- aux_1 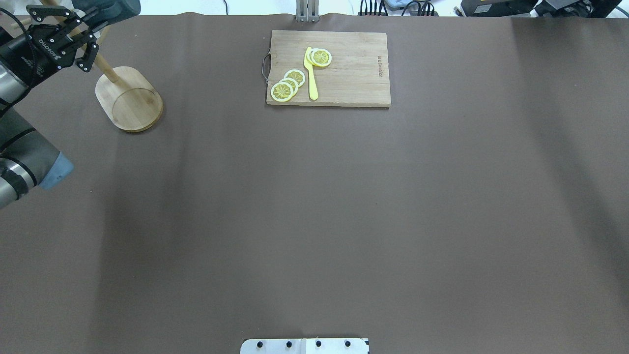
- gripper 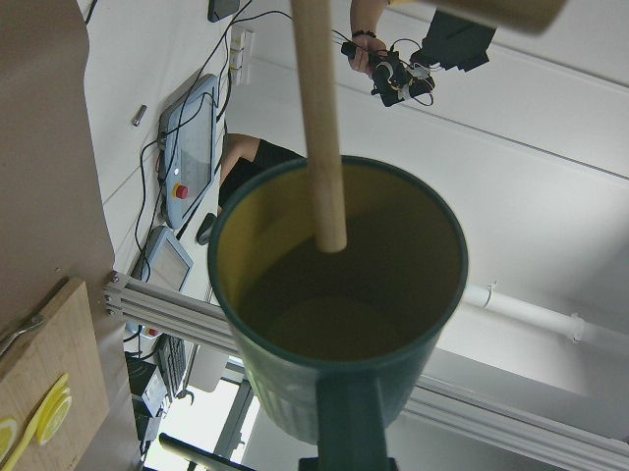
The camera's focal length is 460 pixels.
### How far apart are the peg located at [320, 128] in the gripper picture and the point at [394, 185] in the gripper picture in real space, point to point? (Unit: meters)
0.04

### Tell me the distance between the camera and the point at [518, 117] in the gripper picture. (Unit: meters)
2.31

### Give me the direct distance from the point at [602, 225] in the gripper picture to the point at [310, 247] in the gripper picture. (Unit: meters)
2.90

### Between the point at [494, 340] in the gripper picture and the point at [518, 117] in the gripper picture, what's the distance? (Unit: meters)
1.27

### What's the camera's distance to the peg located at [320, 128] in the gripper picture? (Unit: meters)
0.12

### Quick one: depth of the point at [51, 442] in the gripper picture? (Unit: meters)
0.56

